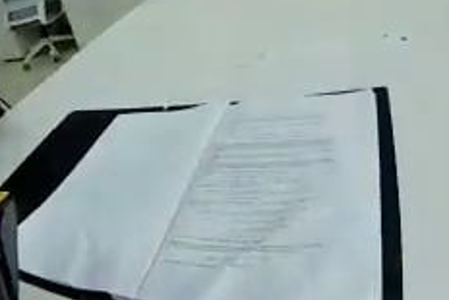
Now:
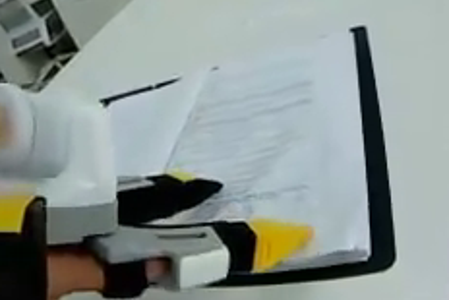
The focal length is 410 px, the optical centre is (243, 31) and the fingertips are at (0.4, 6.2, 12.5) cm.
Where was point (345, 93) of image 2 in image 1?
[364, 156]
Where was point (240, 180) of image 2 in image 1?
[256, 229]
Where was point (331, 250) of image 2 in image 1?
out of view
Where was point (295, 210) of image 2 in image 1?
[310, 267]
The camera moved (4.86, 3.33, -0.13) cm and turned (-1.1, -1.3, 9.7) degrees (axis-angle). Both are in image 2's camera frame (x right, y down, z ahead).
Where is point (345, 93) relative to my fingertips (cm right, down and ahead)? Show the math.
Same point in image 1: (364, 156)
Lens distortion: too large to triangulate
Depth: about 36.2 cm
Right of the camera: about 9.3 cm
Down from the camera: about 5.7 cm
From the fingertips = (right, down, depth) - fingertips = (9.3, 5.7, 36.2) - (0.4, 6.2, 12.5) = (8.9, -0.5, 23.7) cm
Would the fingertips close on that exact spot? no
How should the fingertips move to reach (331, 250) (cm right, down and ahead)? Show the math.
Same point in image 1: out of view, so can't triangulate
Depth: about 21.9 cm
Right of the camera: about 5.4 cm
Down from the camera: about 13.3 cm
From the fingertips = (right, down, depth) - fingertips = (5.4, 13.3, 21.9) - (0.4, 6.2, 12.5) = (5.0, 7.1, 9.4) cm
Would the fingertips close on that exact spot? no
